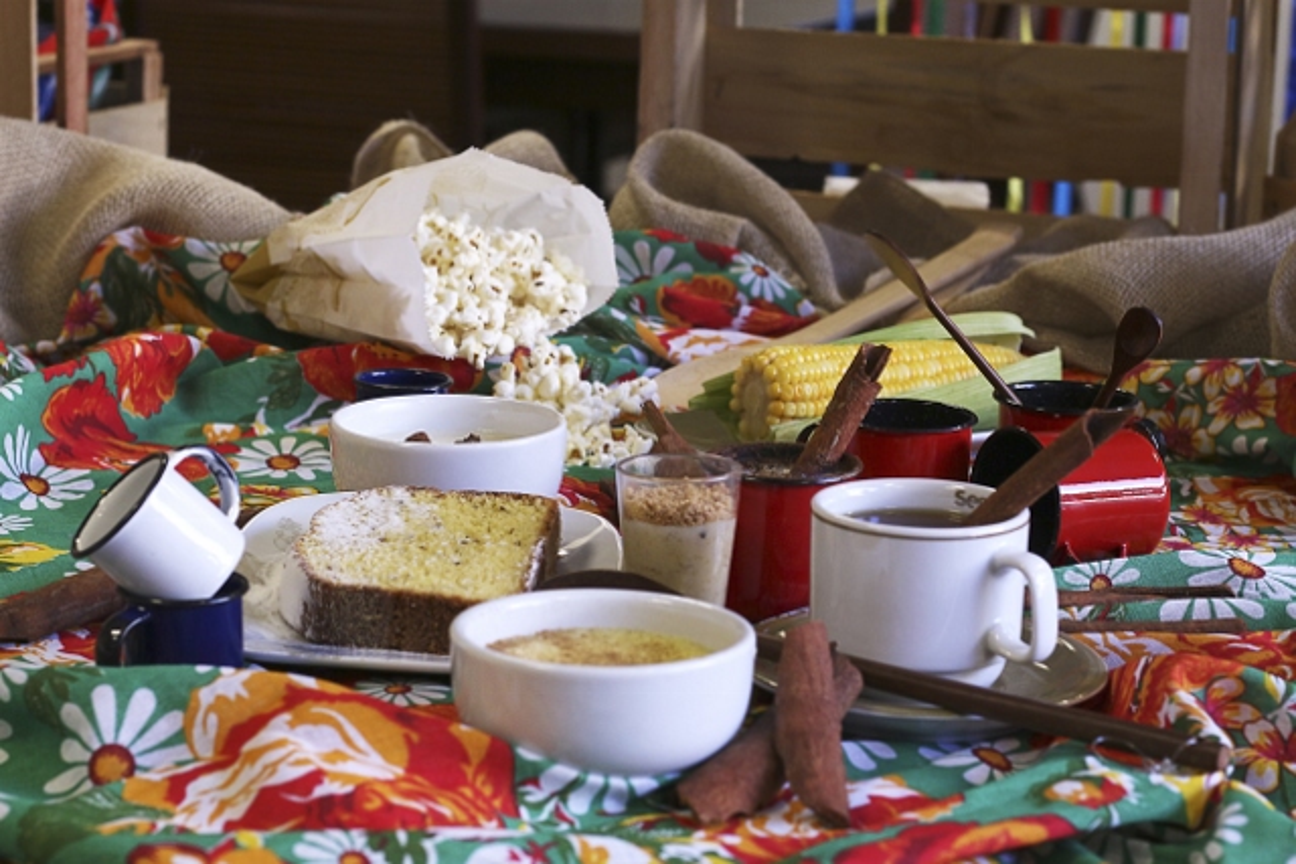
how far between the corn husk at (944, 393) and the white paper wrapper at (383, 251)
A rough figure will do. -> around 32 centimeters
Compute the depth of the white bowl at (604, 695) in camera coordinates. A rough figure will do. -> around 91 centimeters
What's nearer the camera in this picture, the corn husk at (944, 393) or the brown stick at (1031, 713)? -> the brown stick
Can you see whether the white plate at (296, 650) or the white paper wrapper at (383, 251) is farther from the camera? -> the white paper wrapper
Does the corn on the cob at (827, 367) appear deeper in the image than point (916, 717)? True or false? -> true
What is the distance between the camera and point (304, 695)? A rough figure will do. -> around 95 centimeters
